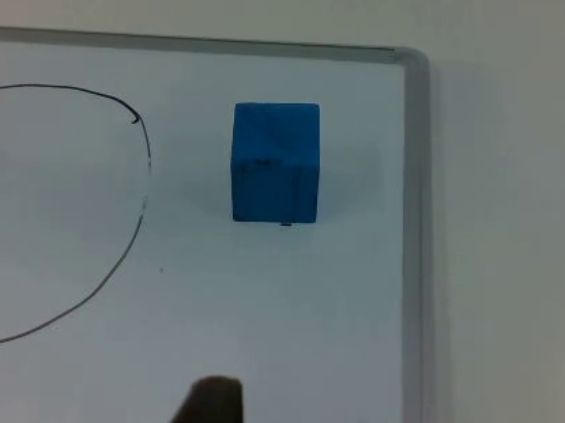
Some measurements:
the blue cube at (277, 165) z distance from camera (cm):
45
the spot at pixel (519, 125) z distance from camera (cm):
55
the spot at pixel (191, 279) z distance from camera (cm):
47
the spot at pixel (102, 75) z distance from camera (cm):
58
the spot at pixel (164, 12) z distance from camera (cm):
64
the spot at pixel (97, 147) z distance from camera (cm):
54
